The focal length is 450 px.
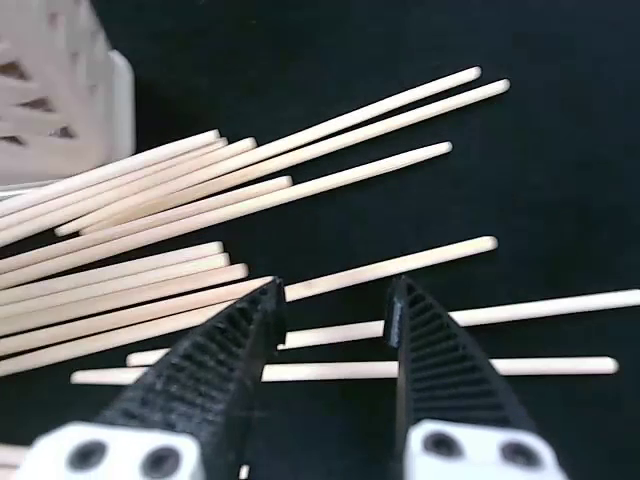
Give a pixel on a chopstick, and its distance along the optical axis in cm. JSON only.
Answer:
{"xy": [399, 263], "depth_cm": 17.2}

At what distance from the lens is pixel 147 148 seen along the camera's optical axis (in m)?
0.195

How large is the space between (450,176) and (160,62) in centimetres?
14.1

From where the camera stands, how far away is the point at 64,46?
0.146m

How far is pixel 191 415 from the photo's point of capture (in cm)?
8.5

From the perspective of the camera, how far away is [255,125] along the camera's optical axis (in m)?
0.198

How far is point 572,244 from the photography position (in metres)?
0.175

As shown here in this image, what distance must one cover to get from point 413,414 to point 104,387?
0.383 feet

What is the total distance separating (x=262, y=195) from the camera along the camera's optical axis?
7.18 inches

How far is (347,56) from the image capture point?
211 mm

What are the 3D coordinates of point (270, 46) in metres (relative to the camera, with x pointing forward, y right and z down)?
(0.214, -0.021, -0.088)

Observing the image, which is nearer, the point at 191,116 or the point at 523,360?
the point at 523,360

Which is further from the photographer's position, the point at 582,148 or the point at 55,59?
the point at 582,148

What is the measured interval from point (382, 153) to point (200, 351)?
121 millimetres

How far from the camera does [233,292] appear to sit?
6.57 inches

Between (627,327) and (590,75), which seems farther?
(590,75)

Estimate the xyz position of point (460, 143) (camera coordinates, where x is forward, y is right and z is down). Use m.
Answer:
(0.193, 0.062, -0.038)
